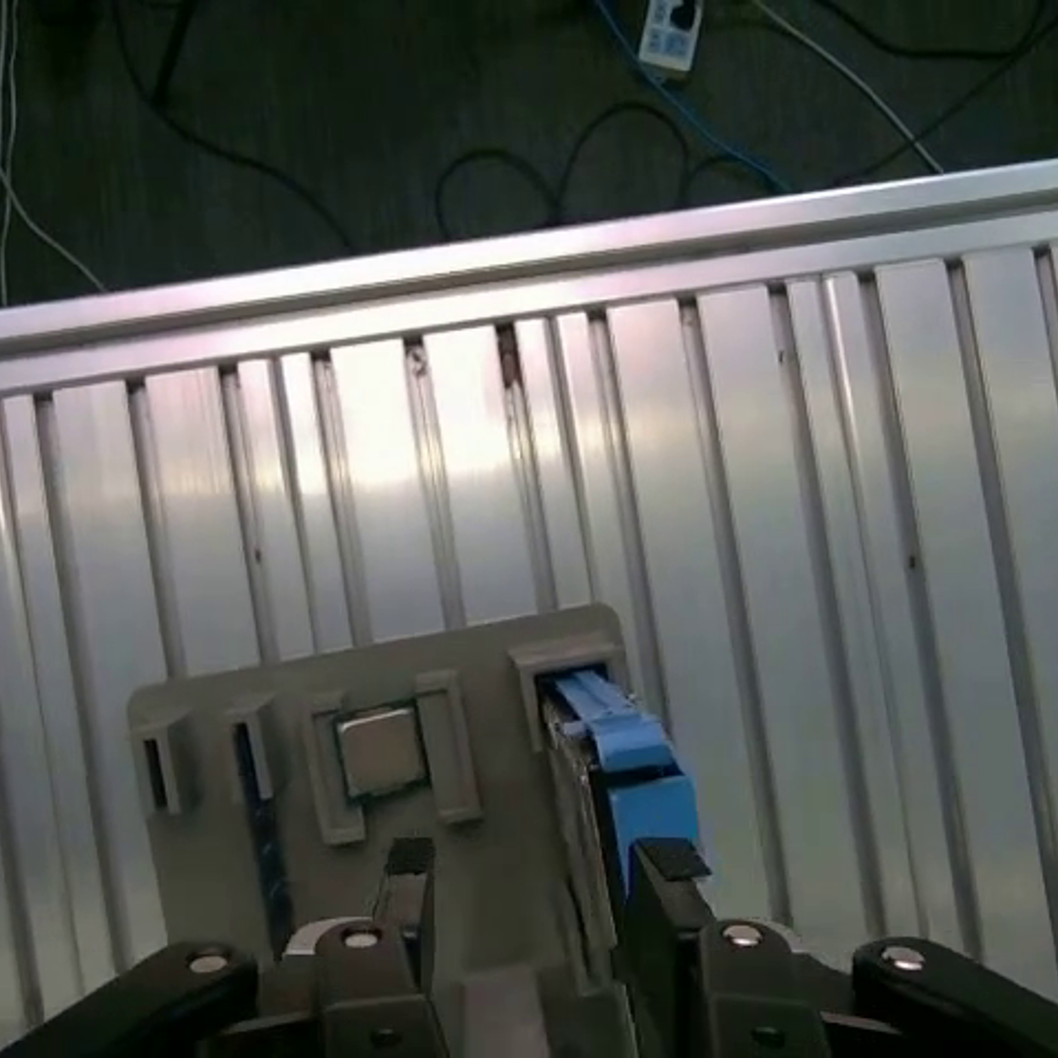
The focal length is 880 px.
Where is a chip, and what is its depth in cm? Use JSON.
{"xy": [378, 752], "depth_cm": 35.2}
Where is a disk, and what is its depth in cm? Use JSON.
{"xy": [622, 772], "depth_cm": 21.3}
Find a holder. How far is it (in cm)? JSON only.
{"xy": [223, 847], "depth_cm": 35.9}
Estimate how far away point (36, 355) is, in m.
0.38
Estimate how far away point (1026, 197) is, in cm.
38.1
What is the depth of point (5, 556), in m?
0.37
